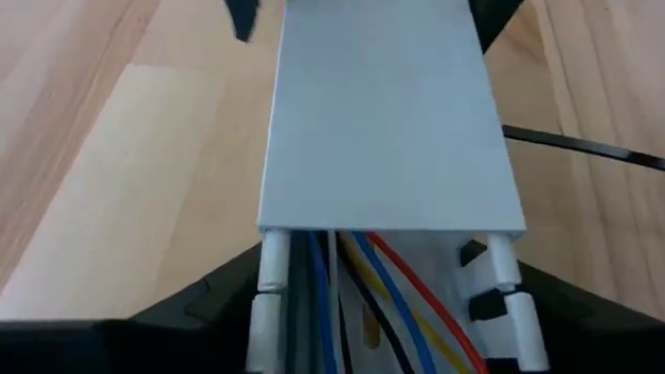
Q: Tell me whether the point at column 348, row 153 is closer to the camera than the point at column 100, row 46.
A: yes
Q: The point at column 29, row 327 closer than the point at column 248, row 282?
A: yes
Q: For this image, is the camera closer to the point at column 99, row 149 or not, when compared with the point at column 462, row 86?
A: no
